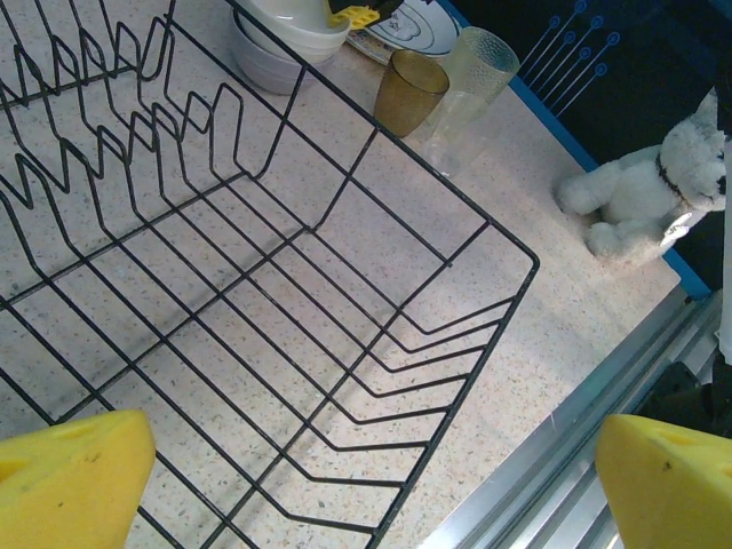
To touch the bowl at 305,39, the robot must shift its gripper 6.5 cm left, 8.0 cm up and 40.4 cm forward.
Laterally, the dish rack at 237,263 lies away from the gripper tips by 11.4 cm left.
In camera coordinates, the dish rack has a depth of 37.3 cm.
